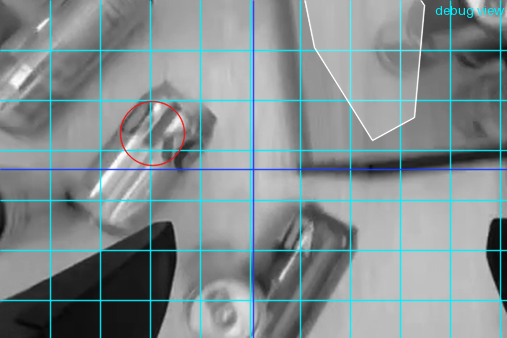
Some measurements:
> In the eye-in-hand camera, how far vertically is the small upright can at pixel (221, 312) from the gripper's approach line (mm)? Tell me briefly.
I'd say 124 mm down.
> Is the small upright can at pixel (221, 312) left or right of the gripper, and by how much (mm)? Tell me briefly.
Probably 54 mm left.
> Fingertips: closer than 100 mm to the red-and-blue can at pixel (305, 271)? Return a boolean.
false
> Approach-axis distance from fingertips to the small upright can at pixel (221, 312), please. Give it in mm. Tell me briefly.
Around 136 mm to go.
